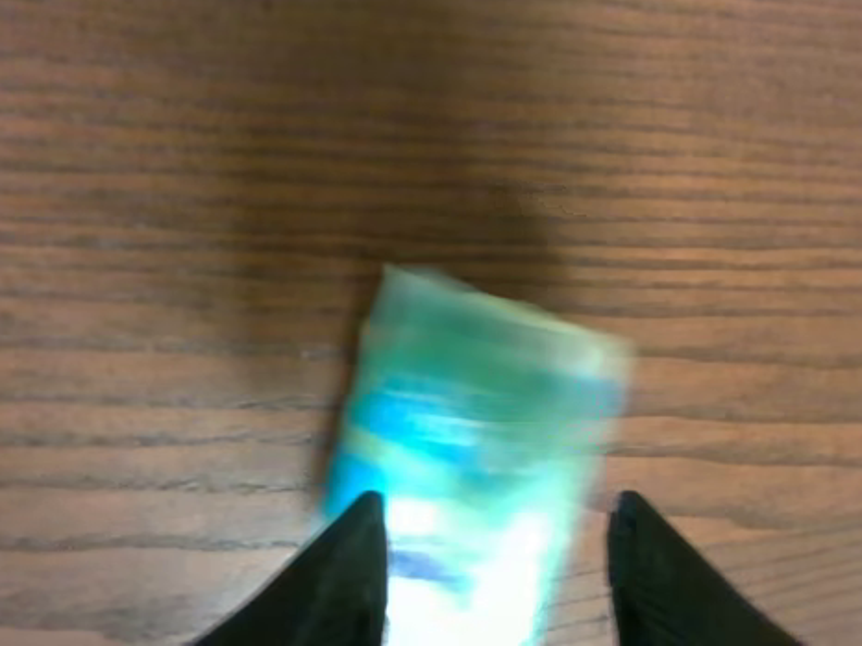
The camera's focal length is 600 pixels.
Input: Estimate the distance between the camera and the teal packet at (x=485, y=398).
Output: Around 15.4 cm.
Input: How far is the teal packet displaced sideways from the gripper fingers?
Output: My estimate is 0.1 cm to the left.
